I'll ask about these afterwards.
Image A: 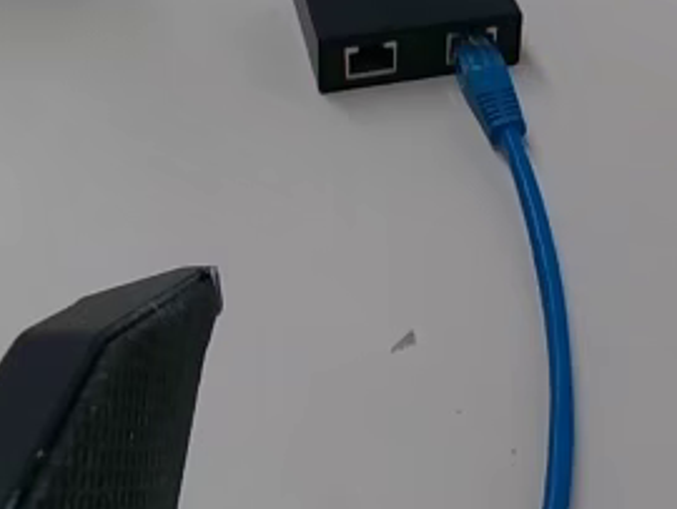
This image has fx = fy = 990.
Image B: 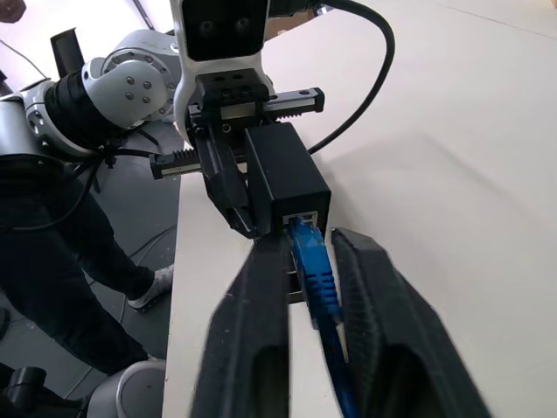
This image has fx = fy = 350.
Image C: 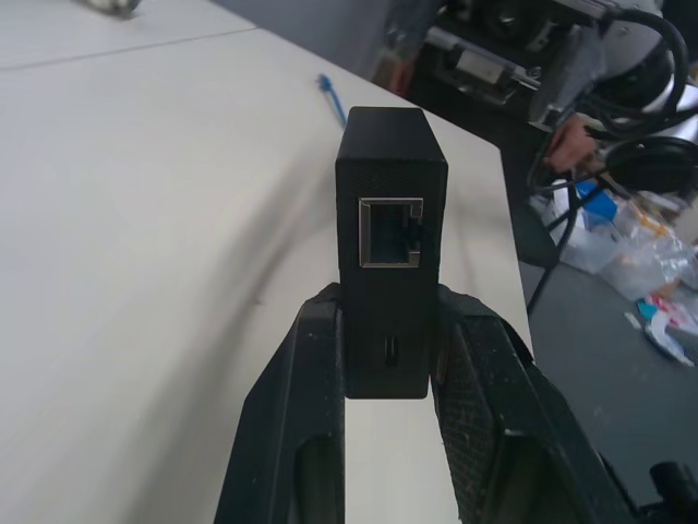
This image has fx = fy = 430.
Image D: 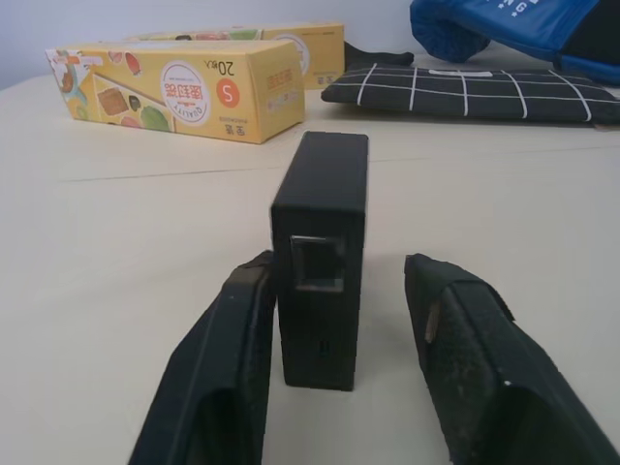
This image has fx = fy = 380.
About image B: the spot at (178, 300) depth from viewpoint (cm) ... 27.8
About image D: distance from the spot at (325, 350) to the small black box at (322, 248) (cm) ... 3.3
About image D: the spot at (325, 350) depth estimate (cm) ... 9.9
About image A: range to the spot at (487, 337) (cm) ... 22.1
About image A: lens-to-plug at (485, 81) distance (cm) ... 25.9
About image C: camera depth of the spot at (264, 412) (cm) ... 6.4
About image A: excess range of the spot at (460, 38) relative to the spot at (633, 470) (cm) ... 7.1
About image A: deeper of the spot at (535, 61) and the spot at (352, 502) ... spot at (535, 61)
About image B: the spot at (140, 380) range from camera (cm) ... 37.5
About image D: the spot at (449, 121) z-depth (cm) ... 32.6
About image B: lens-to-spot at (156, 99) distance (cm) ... 25.1
